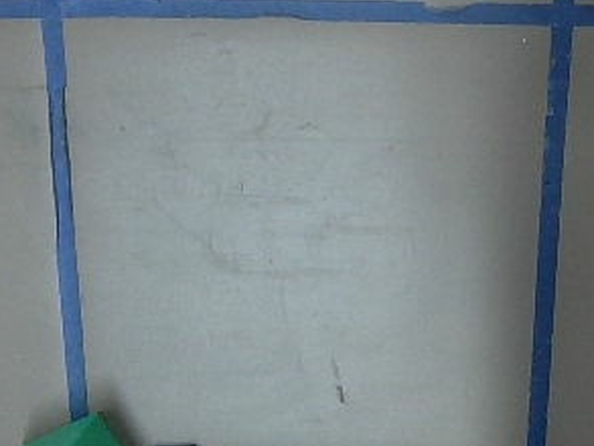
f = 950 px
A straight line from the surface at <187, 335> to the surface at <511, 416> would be 17.2 centimetres long.
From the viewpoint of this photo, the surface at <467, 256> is 46.2 centimetres away.
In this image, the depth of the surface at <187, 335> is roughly 49.6 centimetres.
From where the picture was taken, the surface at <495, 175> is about 44.9 centimetres away.
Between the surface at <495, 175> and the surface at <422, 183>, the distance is 3.5 centimetres.
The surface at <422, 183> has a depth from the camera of 45.6 centimetres.
